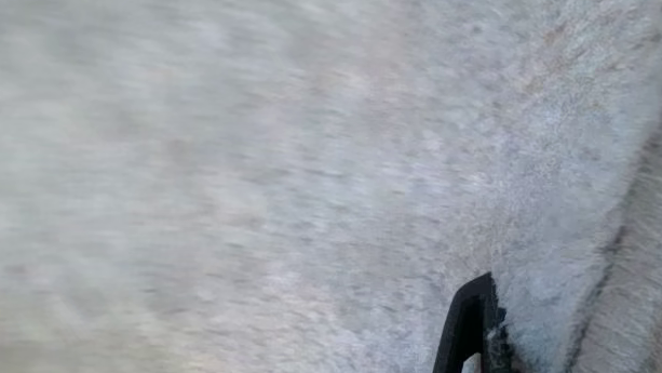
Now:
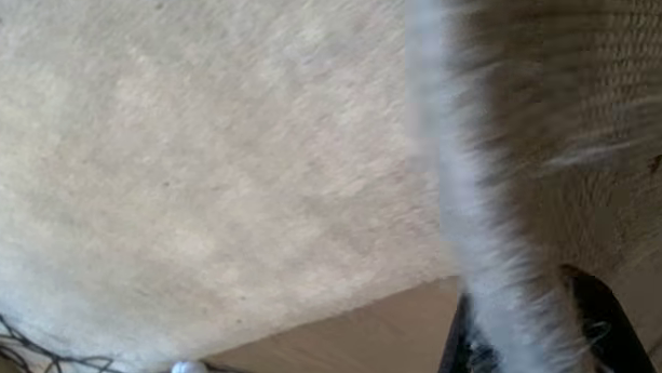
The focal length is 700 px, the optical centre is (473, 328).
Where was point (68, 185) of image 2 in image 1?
out of view
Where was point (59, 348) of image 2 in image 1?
out of view
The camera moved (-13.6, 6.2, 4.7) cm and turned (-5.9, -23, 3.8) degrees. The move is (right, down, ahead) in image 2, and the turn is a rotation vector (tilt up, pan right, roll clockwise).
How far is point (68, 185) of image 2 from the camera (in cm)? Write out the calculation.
Same point in image 1: out of view, so can't triangulate
Estimated depth ≈ 66.7 cm
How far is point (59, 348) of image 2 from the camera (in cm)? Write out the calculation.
Same point in image 1: out of view, so can't triangulate
Estimated depth ≈ 123.6 cm
